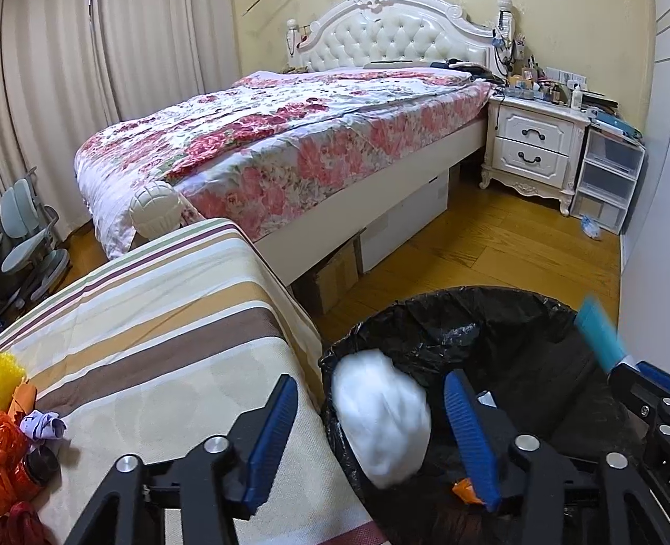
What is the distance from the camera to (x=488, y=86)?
1335 millimetres

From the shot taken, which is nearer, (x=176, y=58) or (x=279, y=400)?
(x=279, y=400)

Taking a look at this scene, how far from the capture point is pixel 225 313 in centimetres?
21.4

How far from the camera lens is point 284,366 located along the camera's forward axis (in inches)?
6.95

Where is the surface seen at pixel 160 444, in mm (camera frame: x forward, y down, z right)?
(139, 89, -98)

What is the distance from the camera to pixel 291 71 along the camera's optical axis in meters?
2.308

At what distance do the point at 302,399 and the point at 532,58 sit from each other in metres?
2.097

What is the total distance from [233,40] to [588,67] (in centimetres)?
293.8

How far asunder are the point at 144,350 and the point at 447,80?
1.488 metres

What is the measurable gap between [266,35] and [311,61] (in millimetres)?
755

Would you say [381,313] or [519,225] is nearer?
[381,313]

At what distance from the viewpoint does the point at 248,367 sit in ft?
0.577

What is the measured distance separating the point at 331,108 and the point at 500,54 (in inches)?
55.59

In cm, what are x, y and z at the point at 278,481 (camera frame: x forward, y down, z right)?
(12.3, 9.3, -2.8)

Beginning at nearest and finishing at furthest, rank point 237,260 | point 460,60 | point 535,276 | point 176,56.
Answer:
1. point 237,260
2. point 535,276
3. point 460,60
4. point 176,56

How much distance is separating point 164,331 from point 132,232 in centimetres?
39.3

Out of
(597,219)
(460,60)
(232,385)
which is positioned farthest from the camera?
(460,60)

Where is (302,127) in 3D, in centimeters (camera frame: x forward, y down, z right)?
(71.3, -34.5, -8.4)

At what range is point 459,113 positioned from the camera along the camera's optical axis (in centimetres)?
118.7

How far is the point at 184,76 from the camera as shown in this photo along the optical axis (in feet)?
7.450

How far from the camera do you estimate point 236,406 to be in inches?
6.15

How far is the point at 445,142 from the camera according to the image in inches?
47.39

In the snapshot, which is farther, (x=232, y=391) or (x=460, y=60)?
(x=460, y=60)
